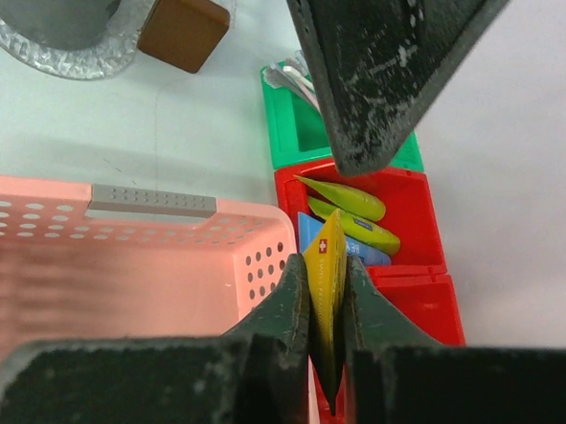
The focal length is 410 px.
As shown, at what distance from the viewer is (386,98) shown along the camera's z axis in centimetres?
8.7

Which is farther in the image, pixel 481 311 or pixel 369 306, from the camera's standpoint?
pixel 481 311

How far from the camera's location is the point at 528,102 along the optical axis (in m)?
0.51

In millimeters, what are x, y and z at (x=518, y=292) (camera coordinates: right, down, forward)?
(291, 100, 477)

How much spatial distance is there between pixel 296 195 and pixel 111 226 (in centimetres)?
16.9

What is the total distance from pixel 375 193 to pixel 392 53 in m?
0.41

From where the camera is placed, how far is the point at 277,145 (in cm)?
42.1

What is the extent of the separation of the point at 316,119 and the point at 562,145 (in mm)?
303

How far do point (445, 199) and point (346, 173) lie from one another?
0.55m

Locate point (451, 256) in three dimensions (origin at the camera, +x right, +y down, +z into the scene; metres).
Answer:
(0.243, 0.063, 0.568)

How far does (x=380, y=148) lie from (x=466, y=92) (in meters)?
0.59

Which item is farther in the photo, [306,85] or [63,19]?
[306,85]

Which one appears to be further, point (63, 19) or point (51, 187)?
point (63, 19)

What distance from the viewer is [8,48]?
34.0cm

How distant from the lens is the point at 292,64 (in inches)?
16.34

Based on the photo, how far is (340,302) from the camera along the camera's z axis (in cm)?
9.9

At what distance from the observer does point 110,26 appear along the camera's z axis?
394 mm

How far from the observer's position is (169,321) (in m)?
0.33

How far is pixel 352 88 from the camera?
0.09m

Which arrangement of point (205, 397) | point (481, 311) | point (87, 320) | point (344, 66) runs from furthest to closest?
point (481, 311)
point (87, 320)
point (344, 66)
point (205, 397)

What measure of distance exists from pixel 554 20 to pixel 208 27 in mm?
449

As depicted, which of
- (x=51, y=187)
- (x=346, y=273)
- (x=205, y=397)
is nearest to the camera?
(x=205, y=397)

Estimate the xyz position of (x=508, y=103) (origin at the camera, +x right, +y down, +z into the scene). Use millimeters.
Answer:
(311, -150, 537)
